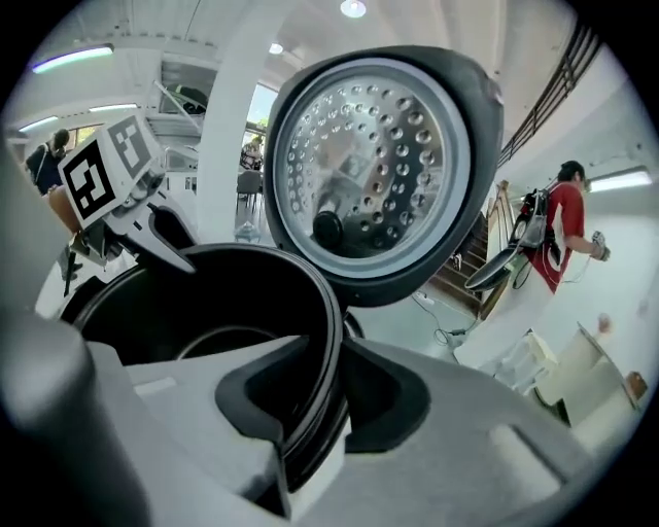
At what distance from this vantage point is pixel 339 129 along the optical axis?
13.2 cm

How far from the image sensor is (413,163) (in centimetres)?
10.2

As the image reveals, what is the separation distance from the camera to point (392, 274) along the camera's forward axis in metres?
0.137

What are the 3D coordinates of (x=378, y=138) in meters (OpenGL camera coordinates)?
(0.046, 0.106, -0.112)

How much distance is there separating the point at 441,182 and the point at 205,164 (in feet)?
3.989

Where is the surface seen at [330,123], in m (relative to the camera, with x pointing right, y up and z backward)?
(0.005, 0.146, -0.135)

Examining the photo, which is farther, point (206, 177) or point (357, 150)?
point (206, 177)

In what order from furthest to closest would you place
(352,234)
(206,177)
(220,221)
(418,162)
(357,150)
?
(220,221), (206,177), (352,234), (357,150), (418,162)

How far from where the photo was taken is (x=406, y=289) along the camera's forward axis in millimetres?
129

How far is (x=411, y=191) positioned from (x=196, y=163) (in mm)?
1814

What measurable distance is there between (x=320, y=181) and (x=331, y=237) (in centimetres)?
6.7

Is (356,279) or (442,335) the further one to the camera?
(442,335)

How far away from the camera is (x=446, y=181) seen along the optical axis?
0.088m

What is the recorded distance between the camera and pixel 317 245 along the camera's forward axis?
0.201 metres

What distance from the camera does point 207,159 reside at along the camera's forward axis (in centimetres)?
74.9

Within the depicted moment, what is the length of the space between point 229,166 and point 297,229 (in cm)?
106.0

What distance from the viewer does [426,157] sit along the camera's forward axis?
0.304ft

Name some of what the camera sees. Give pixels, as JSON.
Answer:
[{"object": "pot", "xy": [227, 299]}]
